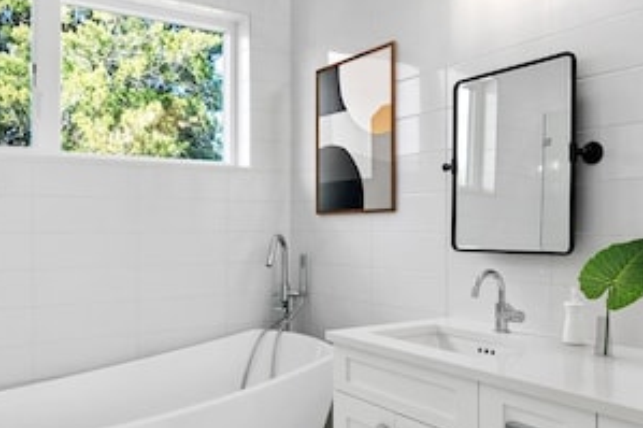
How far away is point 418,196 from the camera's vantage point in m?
2.52

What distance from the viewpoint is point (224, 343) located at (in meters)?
3.02

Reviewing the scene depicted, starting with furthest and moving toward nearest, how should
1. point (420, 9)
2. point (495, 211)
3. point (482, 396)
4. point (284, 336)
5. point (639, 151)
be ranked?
point (284, 336) > point (420, 9) > point (495, 211) > point (639, 151) > point (482, 396)

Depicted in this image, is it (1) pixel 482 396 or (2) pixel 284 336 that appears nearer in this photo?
(1) pixel 482 396

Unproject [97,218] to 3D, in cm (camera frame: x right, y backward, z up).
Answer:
(-102, -280, -2)

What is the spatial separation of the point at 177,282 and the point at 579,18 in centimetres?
204

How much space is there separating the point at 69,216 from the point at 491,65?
73.1 inches

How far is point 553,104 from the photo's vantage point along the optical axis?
196 cm

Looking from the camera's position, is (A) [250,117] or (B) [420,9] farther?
(A) [250,117]

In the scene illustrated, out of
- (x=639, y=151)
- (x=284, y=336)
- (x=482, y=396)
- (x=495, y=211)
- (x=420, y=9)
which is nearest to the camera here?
(x=482, y=396)

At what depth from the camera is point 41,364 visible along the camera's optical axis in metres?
2.64

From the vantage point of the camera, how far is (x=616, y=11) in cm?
183

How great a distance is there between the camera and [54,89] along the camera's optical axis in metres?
2.79

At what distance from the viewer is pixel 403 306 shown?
8.44 ft

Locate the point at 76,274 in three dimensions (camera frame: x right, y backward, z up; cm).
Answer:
(-109, -274, -27)

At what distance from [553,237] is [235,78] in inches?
77.9

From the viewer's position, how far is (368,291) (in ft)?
9.09

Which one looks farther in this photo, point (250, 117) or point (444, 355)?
point (250, 117)

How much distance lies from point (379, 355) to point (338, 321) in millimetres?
1135

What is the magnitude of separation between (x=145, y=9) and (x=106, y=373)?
1.74 meters

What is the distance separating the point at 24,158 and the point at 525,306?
2086 mm

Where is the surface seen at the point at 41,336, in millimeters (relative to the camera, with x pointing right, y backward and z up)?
(-1208, -2641, -530)

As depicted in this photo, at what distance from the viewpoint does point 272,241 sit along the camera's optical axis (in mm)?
3298
